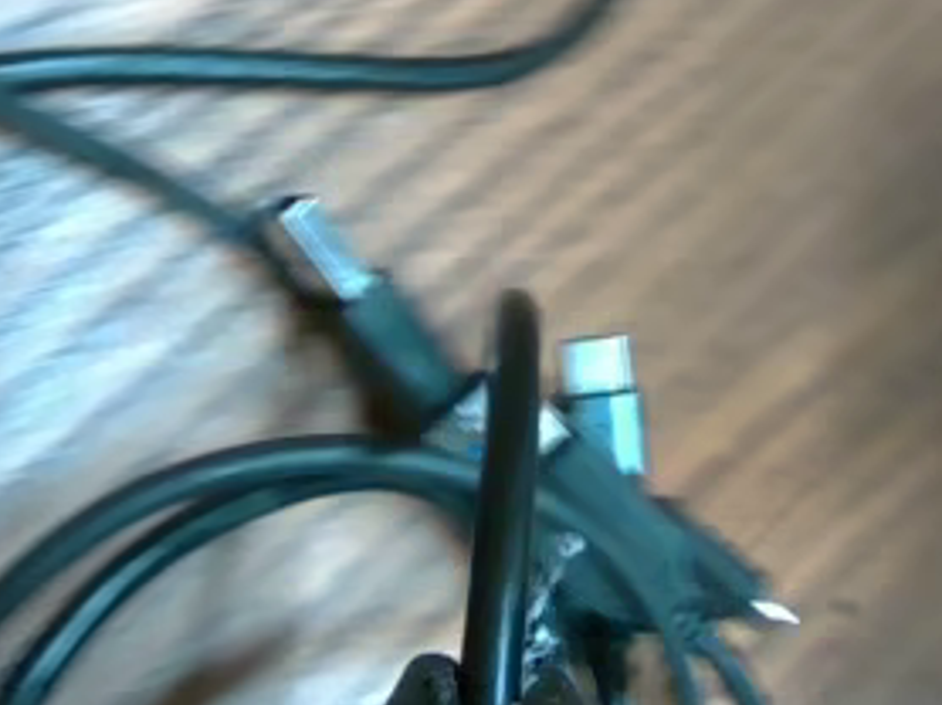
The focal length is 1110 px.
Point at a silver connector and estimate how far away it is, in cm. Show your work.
Pixel: (303, 238)
Edge pixels: (279, 208), (349, 299)
Span in the image = sqrt((349 - 279)^2 + (299 - 208)^2) = 115 px
Physical span ≈ 1.5 cm
Distance from the camera = focal length * physical span / span in the image = 1110 * 1.5 / 115 = 14.5 cm
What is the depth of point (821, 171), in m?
0.195
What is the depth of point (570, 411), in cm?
15.8
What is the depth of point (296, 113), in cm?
14.3
